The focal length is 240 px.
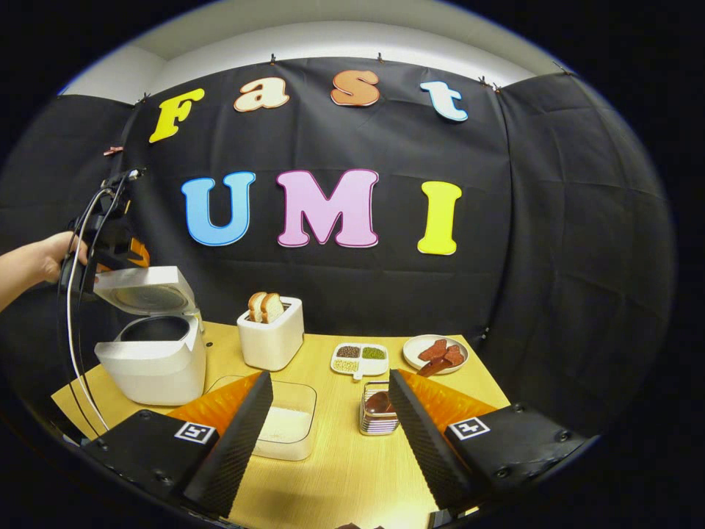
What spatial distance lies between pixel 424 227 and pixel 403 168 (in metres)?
0.261

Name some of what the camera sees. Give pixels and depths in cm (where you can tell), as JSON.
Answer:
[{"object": "chopstick holder", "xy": [375, 419], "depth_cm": 32.0}, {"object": "table", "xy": [334, 470]}, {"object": "rice cooker", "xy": [154, 360], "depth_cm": 26.8}]

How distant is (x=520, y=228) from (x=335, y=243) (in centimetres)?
81.0

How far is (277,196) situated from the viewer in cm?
77.3

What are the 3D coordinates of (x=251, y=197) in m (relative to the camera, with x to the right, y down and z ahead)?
(-0.354, -0.275, 0.756)

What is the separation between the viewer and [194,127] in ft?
2.033

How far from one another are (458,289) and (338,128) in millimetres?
854

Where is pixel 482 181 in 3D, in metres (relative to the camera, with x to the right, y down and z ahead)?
(0.565, -0.402, 0.845)

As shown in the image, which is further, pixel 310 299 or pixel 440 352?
pixel 310 299

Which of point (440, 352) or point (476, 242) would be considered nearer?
point (440, 352)

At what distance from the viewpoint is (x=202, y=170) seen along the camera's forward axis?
69.1cm

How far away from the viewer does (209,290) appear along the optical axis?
80.3 centimetres

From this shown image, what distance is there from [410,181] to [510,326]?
807 millimetres

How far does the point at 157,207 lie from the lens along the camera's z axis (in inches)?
27.12

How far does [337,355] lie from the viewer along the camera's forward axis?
0.633 meters

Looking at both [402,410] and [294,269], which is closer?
[402,410]

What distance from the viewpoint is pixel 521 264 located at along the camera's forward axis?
2.711ft

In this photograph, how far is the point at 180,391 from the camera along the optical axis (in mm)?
308
